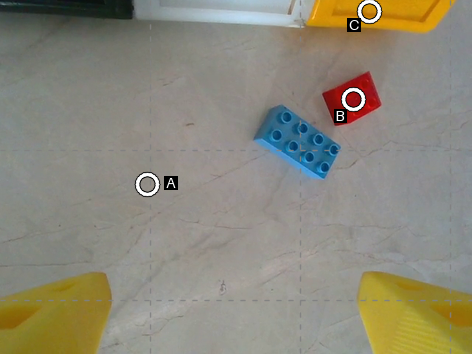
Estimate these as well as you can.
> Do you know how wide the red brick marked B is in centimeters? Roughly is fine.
4 cm
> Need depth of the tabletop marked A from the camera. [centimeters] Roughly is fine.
22 cm
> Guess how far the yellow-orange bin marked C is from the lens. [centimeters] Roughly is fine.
22 cm
